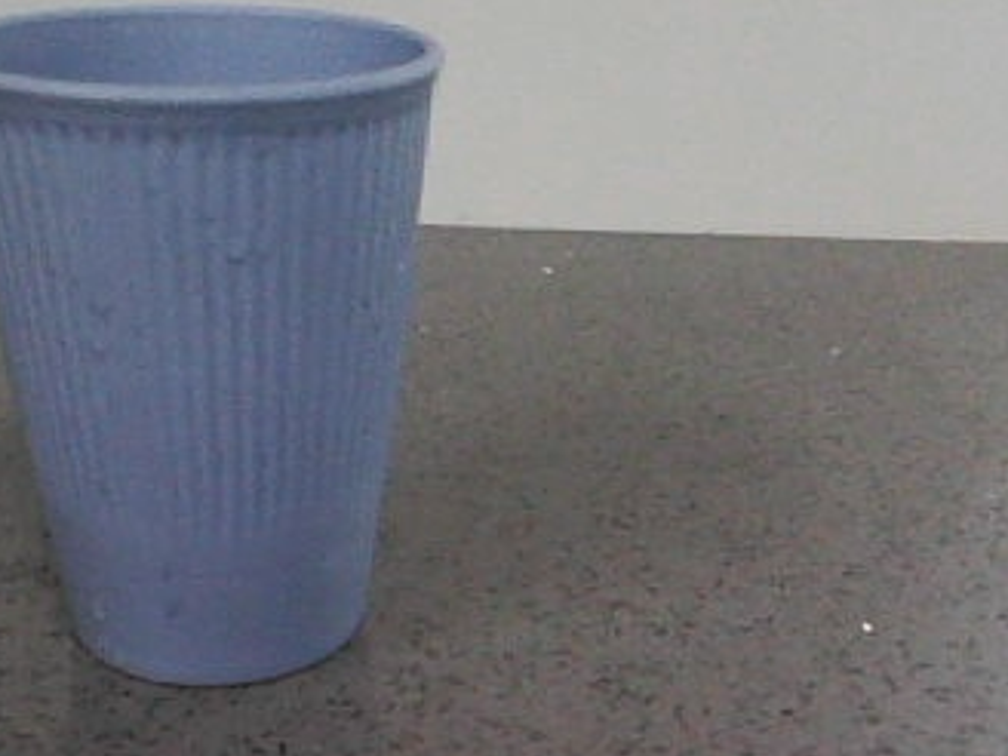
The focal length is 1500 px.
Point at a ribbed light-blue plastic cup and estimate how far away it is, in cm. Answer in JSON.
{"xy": [201, 345], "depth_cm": 23.3}
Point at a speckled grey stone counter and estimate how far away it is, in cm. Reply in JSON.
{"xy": [763, 742], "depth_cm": 26.2}
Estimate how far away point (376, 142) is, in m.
0.23
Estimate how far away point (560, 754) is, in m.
0.26
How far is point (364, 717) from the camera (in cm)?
26.6
